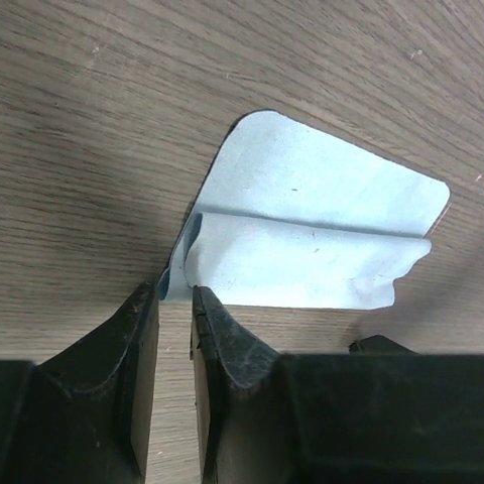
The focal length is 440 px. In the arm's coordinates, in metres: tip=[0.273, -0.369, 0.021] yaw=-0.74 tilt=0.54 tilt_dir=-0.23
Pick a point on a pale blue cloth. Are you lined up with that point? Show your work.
Pale blue cloth: pixel (312, 216)
Spot straight below the gripper: (167, 290)
Gap right in the image ≈ 0.061 m
Gap up in the image ≈ 0.014 m
Image right, in the arm's axes = (cos(yaw), sin(yaw)) = (cos(-0.74), sin(-0.74)) = (0.738, -0.674)
Image up, in the arm's axes = (-sin(yaw), cos(yaw)) = (0.674, 0.738)
Move = gap right × image right + gap up × image up = 0.061 × (0.738, -0.674) + 0.014 × (0.674, 0.738) = (0.054, -0.031) m
Goal = tip + move = (0.273, -0.369) + (0.054, -0.031) = (0.327, -0.400) m
Length of the move = √(0.054² + (-0.031)²) = 0.062 m
Lined up (within 0.02 m)? 0.062 ≥ 0.02, so no
